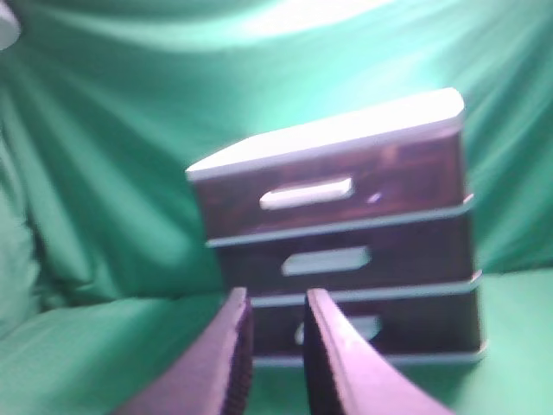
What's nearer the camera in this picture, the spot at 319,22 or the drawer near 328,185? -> the drawer near 328,185
